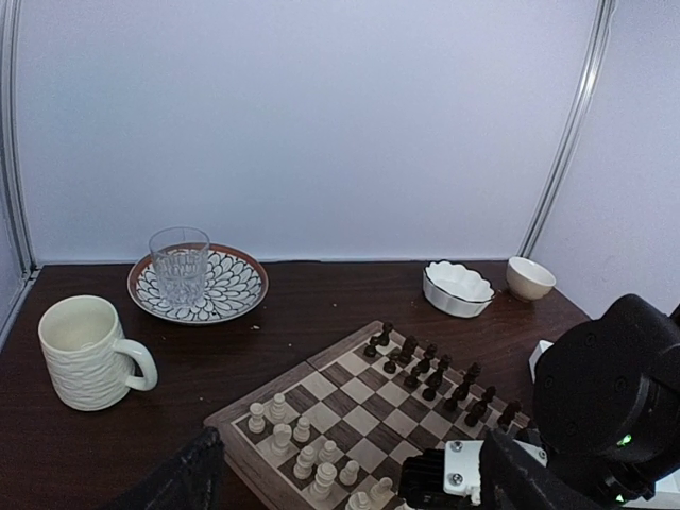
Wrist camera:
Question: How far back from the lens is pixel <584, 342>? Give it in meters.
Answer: 0.125 m

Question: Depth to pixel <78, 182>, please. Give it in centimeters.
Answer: 45.6 cm

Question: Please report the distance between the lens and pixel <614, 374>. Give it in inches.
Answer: 4.2 in

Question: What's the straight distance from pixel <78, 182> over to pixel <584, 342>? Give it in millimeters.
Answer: 655 mm

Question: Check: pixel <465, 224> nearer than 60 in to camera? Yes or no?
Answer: yes

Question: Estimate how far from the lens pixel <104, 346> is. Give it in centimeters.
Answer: 28.1 cm

